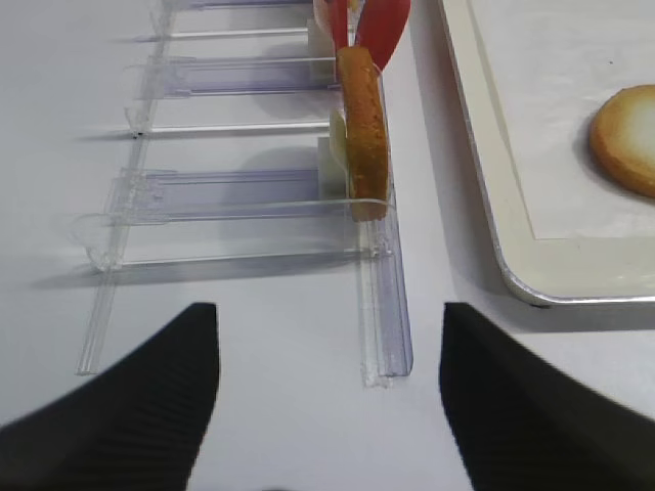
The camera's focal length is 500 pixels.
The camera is 0.275 metres above the table.
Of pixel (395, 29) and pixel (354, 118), pixel (354, 118) is higher.
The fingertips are 0.157 metres off the table.
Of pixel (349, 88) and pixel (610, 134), pixel (610, 134) is lower.
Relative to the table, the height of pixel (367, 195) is 0.058 metres.
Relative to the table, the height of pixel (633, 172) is 0.016 metres.
